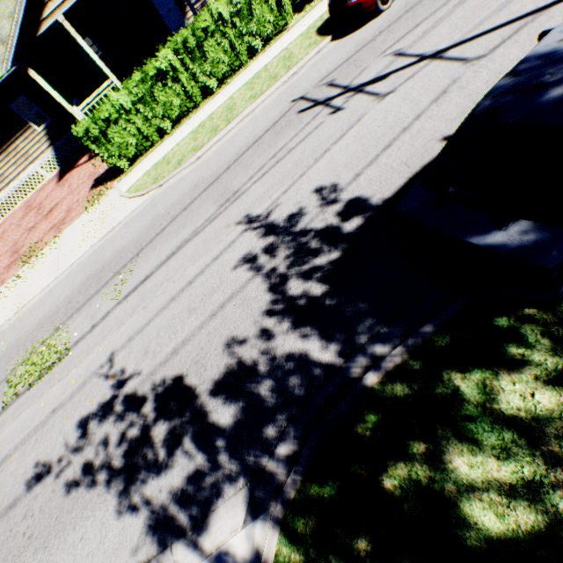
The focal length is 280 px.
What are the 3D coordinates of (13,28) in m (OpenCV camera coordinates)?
(-10.33, -9.75, 10.85)

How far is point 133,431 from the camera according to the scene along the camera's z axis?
16.3ft

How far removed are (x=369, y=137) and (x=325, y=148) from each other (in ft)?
3.29

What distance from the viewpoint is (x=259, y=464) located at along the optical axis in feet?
12.2

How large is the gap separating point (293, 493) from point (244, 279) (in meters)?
3.52

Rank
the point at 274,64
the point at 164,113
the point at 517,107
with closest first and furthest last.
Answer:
the point at 517,107
the point at 274,64
the point at 164,113

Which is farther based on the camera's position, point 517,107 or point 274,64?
point 274,64

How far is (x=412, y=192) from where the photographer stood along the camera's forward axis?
11.1 ft

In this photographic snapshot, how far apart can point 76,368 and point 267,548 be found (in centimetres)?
596

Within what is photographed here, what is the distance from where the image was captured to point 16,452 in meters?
6.18

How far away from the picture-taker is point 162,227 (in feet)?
26.9

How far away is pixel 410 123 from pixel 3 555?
35.9ft

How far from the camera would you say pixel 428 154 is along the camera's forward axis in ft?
16.5

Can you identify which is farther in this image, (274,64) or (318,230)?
(274,64)

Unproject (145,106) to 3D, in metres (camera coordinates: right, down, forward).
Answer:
(-5.30, -6.81, 10.98)

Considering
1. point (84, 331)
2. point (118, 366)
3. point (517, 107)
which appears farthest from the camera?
point (84, 331)

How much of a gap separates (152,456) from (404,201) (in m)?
5.31

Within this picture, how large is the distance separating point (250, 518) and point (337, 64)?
1065cm

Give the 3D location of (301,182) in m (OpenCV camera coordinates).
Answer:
(0.44, -2.21, 6.30)

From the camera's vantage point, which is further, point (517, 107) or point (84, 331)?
point (84, 331)

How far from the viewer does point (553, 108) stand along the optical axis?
2.52 metres

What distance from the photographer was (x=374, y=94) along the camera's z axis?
6.68 metres

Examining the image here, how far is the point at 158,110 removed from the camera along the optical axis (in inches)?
442
